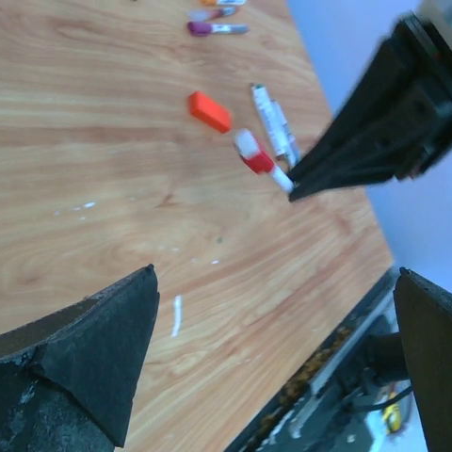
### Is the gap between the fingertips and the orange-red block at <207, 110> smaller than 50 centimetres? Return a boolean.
true

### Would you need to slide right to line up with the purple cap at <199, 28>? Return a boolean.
false

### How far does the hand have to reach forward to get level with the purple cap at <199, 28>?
approx. 405 millimetres

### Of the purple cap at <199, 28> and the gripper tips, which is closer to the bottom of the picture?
the gripper tips

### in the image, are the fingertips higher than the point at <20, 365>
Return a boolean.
true

